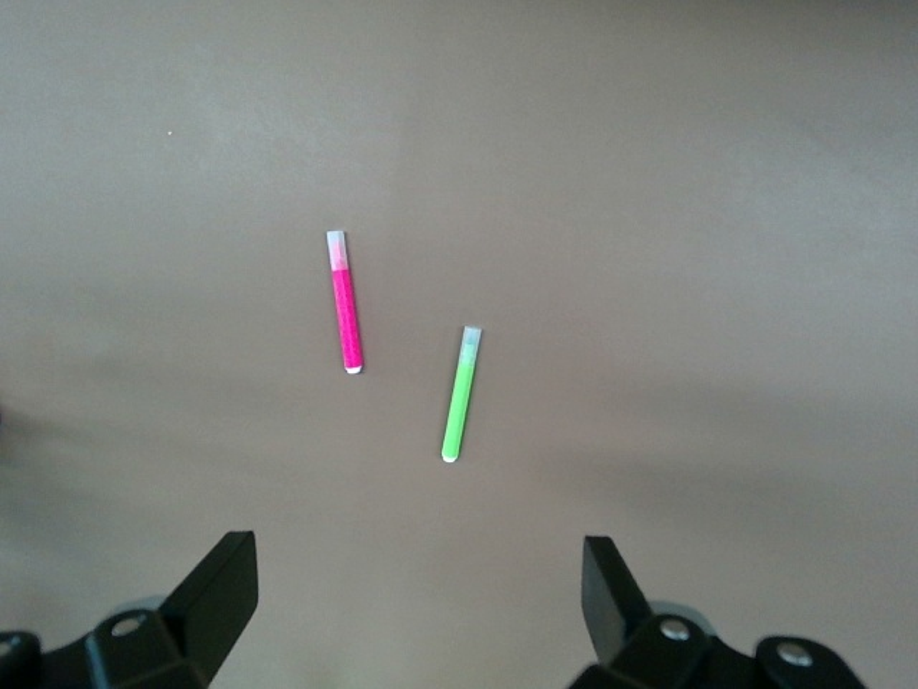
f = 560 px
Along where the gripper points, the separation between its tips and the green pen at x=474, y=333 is 0.356 metres.
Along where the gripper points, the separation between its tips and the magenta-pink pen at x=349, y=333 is 0.359 metres.
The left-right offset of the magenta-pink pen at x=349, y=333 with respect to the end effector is 0.091 metres left.
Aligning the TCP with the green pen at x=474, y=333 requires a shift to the right.
